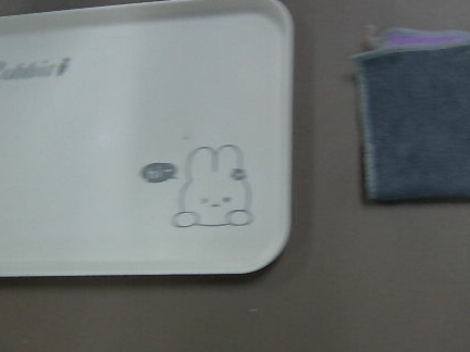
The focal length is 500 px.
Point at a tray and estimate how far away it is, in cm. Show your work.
Pixel: (104, 139)
Opposite edges: (106, 6), (110, 273)
Apparent span = √((110 − 106)² + (273 − 6)²) = 267 px
Real span ≈ 21.9 cm
Depth = focal length × real span ÷ apparent span = 500 × 21.9 ÷ 267 = 41.0 cm
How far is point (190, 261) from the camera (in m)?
0.37
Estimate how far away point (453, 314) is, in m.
0.34
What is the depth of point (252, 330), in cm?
35.5
